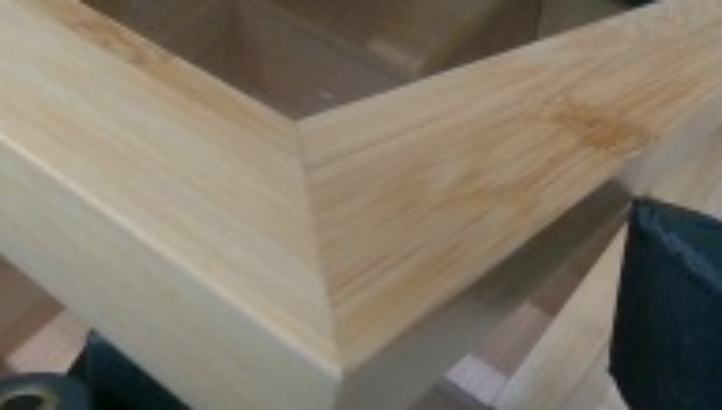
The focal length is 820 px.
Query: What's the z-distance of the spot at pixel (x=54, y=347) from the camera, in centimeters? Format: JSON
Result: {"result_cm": 25.0}
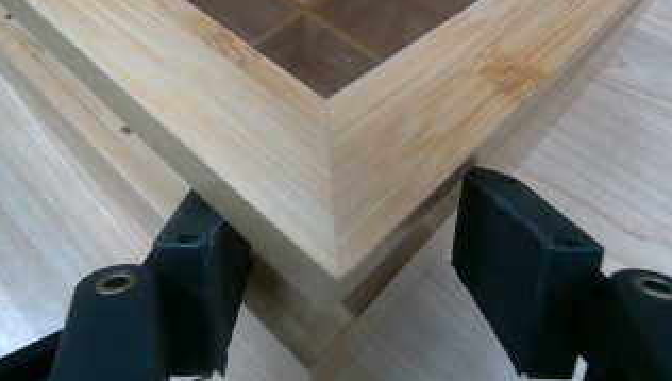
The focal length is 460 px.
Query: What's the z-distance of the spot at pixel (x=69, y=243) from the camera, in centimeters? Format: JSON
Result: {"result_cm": 18.3}
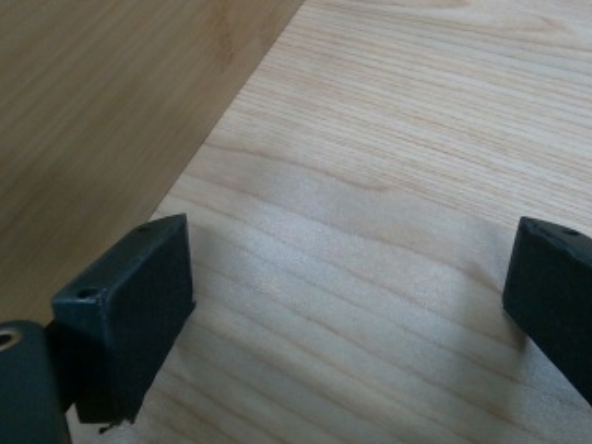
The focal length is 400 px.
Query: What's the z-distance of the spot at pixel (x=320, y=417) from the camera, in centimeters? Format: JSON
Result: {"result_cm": 8.8}
